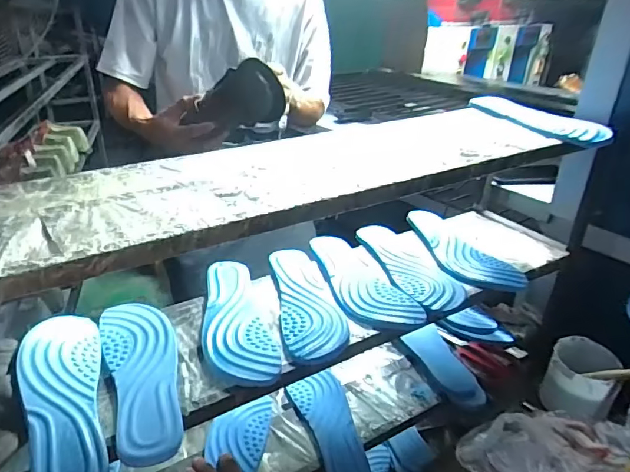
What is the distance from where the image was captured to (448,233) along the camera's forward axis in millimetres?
814

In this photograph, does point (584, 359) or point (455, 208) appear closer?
point (584, 359)

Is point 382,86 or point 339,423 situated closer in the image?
point 339,423

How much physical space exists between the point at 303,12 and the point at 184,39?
0.903 feet

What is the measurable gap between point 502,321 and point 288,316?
48.2cm

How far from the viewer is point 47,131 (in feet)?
4.308

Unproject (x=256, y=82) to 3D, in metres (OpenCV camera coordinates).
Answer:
(-0.099, -0.259, 0.781)

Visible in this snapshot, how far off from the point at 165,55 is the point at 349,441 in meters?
0.863

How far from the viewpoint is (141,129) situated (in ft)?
3.006

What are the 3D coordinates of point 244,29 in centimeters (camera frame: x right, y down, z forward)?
(-15.6, -45.9, 102.7)

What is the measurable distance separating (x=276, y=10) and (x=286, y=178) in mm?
696

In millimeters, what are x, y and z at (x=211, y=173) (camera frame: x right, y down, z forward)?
(-113, -69, 505)

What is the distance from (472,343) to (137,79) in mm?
885

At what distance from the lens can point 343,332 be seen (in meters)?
0.590

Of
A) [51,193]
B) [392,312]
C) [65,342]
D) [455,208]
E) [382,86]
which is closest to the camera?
[51,193]

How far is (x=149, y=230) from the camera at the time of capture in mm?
389

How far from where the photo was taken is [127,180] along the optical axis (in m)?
0.484

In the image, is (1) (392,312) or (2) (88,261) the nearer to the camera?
(2) (88,261)

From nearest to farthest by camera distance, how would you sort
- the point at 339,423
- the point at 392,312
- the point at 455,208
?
the point at 392,312 < the point at 339,423 < the point at 455,208

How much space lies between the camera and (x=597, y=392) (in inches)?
25.93

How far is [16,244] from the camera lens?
0.361 meters

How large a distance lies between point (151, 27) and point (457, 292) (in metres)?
0.830

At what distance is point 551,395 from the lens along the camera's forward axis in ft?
2.353
